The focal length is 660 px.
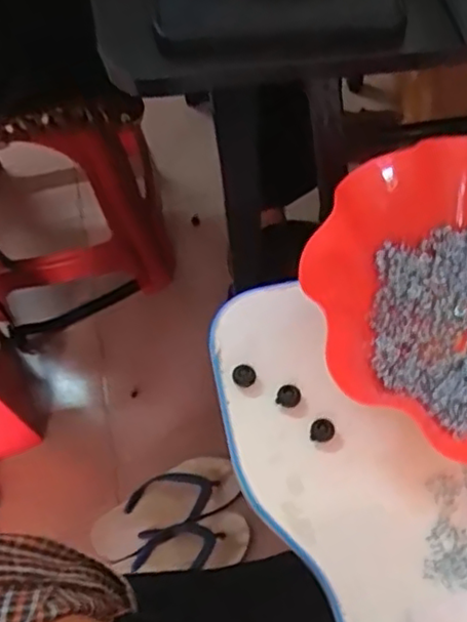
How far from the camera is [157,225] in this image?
121.4 cm

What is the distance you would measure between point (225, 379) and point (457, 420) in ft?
0.511

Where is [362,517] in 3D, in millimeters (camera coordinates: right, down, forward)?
(81, 131, 390)

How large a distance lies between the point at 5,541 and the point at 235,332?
0.193 meters

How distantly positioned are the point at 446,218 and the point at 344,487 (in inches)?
8.57

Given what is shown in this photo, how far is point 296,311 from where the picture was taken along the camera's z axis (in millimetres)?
464

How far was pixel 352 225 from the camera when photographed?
0.443 metres

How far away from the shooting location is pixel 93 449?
3.633ft

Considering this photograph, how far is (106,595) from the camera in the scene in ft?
1.207

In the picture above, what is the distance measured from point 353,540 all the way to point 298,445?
7.1 cm

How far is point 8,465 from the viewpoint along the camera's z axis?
1102 mm

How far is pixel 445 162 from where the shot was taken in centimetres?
46.3

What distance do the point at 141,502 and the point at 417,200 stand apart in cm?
73.4

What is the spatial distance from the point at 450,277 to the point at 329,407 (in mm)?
132

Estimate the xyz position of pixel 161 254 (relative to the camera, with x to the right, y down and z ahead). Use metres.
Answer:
(-0.120, -0.093, 1.235)

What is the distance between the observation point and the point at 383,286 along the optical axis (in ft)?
1.494

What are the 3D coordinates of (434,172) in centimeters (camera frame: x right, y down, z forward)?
(14.6, -9.7, 46.7)

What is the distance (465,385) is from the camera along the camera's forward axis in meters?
0.401
